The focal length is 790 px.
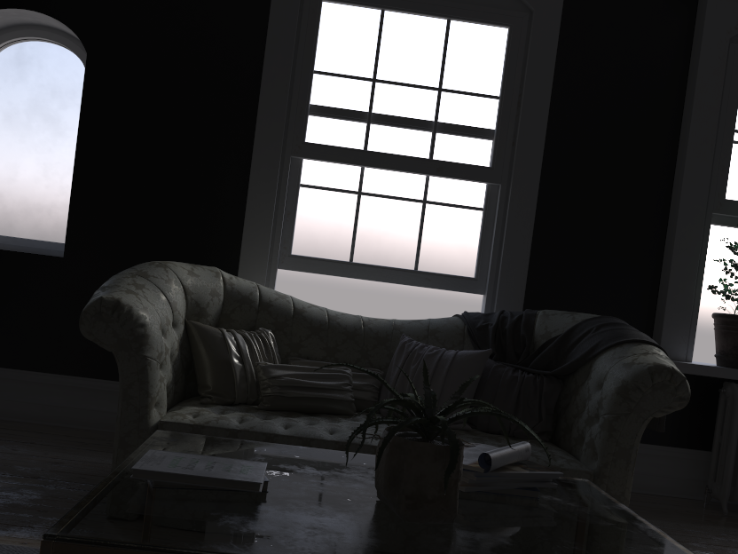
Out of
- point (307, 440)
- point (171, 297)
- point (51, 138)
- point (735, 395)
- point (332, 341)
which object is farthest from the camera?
point (51, 138)

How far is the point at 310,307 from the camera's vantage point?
180 inches

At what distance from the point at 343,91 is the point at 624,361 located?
249 centimetres

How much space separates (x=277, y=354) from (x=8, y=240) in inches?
90.3

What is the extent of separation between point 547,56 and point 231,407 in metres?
3.03

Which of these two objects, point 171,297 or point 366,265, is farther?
point 366,265

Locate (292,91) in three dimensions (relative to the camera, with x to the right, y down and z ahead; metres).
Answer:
(-0.49, -1.18, 5.06)

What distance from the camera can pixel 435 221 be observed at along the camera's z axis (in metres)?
5.17

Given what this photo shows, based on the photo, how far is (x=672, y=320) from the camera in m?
5.17

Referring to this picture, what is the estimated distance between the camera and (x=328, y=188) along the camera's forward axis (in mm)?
5118

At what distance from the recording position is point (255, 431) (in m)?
3.48

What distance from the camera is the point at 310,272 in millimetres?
5084

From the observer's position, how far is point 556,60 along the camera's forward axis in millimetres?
5278

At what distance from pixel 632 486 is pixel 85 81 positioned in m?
4.45

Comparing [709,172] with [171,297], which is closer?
[171,297]

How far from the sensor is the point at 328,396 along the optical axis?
3.96m

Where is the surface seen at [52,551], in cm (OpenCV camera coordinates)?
(-60, 52, 144)

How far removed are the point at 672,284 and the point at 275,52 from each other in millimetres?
2955

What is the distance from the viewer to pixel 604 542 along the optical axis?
1884 millimetres

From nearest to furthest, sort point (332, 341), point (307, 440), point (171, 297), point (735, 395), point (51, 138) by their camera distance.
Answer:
1. point (307, 440)
2. point (171, 297)
3. point (332, 341)
4. point (735, 395)
5. point (51, 138)

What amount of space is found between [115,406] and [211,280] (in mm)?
1331

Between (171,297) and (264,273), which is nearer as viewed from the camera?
(171,297)

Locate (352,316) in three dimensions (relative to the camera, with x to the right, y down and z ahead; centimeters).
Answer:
(-10, 23, 463)
